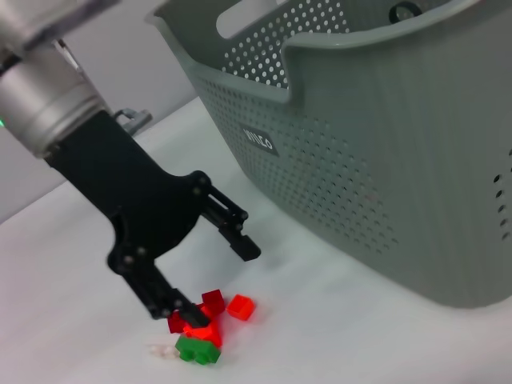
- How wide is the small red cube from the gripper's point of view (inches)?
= 0.8
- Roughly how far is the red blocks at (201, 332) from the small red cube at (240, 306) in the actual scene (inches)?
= 1.4
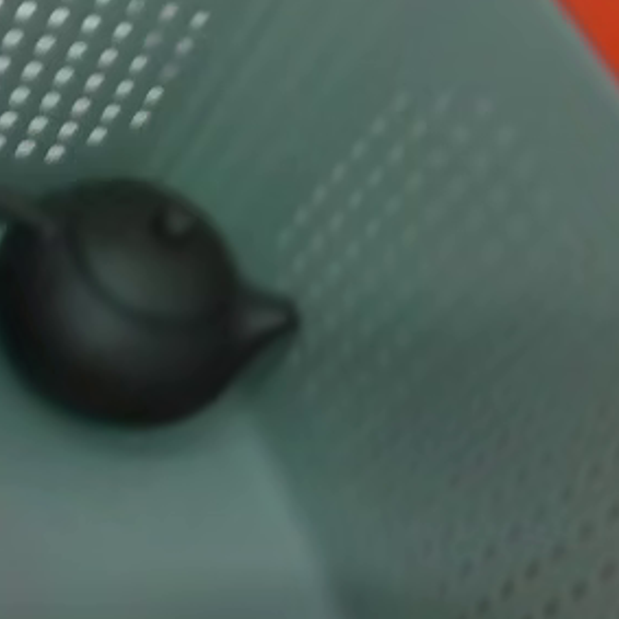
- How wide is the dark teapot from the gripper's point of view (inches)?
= 3.3
